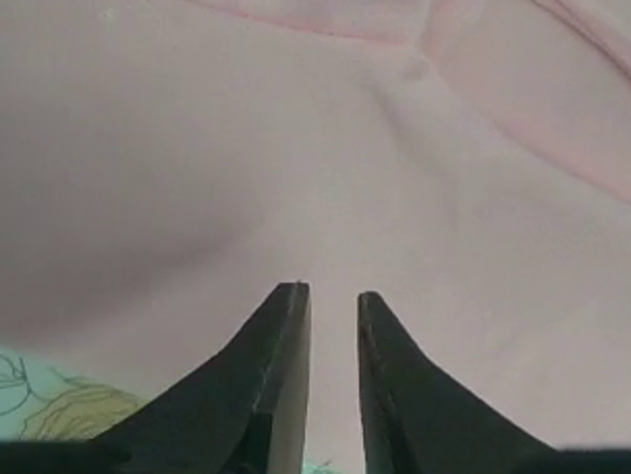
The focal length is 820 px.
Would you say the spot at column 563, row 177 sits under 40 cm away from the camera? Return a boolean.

true

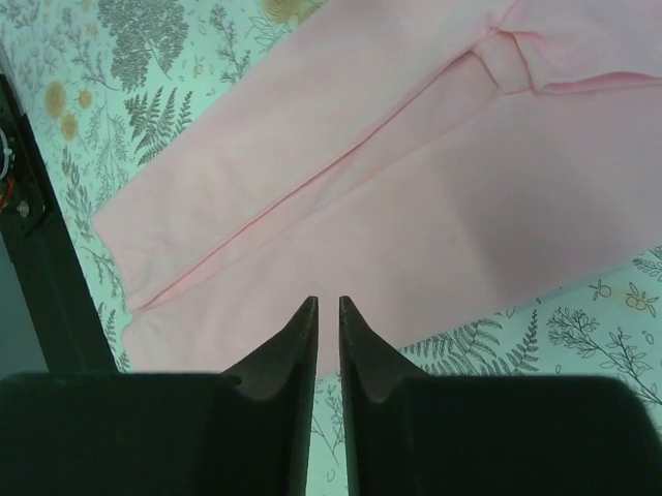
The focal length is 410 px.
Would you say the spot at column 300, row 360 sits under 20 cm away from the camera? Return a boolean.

true

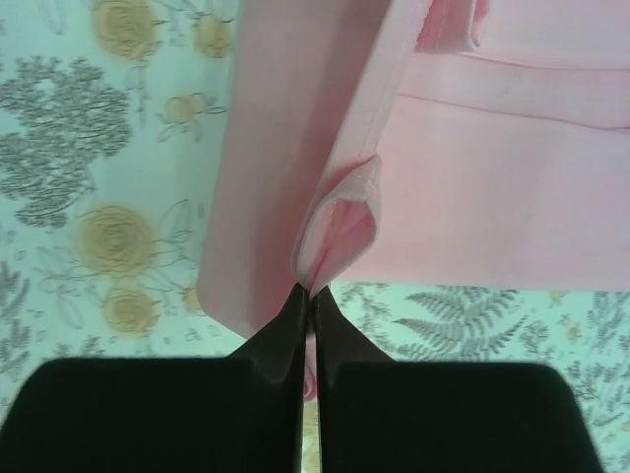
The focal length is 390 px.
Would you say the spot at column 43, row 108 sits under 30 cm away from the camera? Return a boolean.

true

